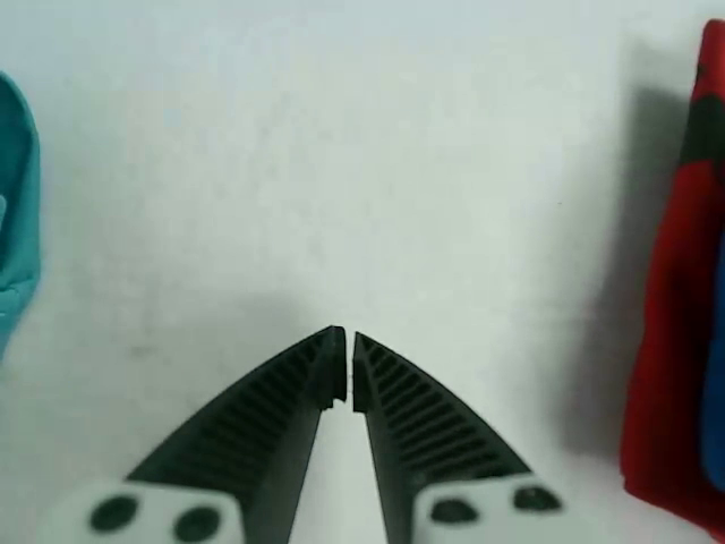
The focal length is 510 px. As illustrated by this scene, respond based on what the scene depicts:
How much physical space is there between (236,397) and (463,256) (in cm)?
8.2

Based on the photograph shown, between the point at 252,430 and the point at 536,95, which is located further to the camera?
the point at 536,95

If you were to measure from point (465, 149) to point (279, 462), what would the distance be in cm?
11.1

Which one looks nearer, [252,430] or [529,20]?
[252,430]

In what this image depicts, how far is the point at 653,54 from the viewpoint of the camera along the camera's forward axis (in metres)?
0.167

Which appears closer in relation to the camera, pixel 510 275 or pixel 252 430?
pixel 252 430

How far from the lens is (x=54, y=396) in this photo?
0.146 m

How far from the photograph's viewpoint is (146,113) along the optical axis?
161 millimetres

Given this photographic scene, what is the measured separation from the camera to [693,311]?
14.5 cm

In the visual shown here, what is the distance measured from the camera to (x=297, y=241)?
155 mm

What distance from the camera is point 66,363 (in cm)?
14.7

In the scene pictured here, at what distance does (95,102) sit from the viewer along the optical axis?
16.1 centimetres

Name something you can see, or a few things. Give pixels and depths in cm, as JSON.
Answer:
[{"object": "teal shirt", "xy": [17, 227], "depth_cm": 14.6}]

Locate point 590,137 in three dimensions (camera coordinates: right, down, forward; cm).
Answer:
(7.4, -4.0, 16.2)

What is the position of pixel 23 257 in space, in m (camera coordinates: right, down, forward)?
(-0.093, -0.002, 0.145)

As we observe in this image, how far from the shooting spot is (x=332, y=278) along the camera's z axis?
153mm

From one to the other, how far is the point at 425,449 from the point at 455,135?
0.104 meters

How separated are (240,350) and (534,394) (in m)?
0.085
